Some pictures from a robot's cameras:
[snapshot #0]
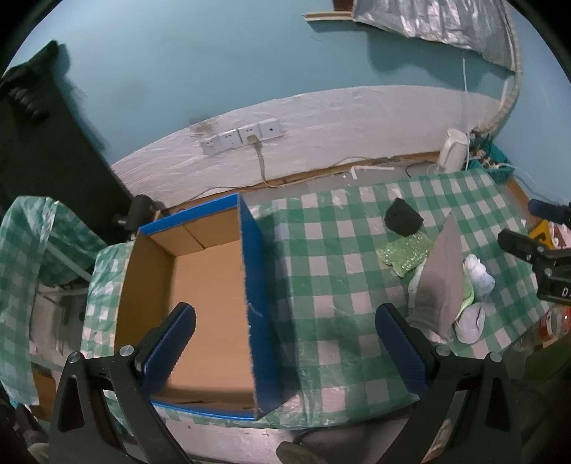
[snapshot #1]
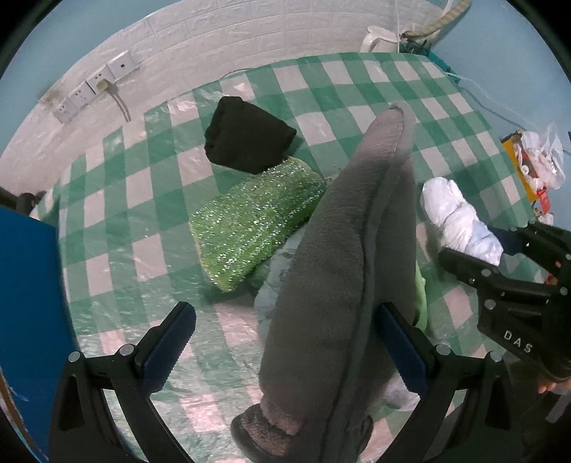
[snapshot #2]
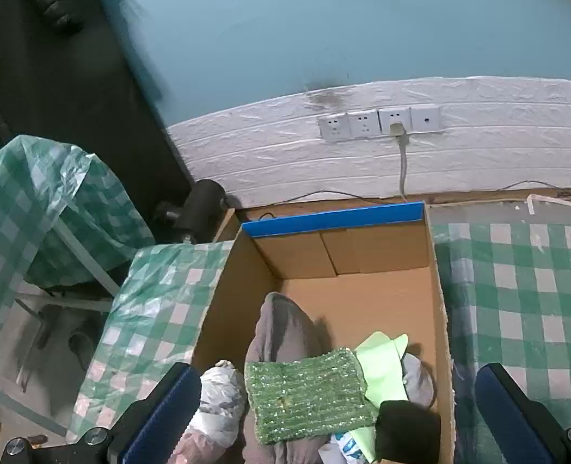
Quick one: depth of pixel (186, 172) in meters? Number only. 1.142
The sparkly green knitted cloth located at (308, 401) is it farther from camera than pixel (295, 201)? no
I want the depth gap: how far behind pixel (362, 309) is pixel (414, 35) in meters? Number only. 0.267
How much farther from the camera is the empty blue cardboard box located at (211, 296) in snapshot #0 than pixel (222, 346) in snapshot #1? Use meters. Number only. 0.222
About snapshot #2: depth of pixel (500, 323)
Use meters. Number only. 0.303
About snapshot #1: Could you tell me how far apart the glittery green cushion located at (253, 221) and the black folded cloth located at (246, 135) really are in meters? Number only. 0.068
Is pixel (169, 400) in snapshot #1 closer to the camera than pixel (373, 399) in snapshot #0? yes
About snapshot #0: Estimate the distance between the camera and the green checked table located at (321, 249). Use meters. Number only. 0.369
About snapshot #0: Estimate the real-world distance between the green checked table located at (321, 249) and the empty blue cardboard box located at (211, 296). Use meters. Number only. 0.212
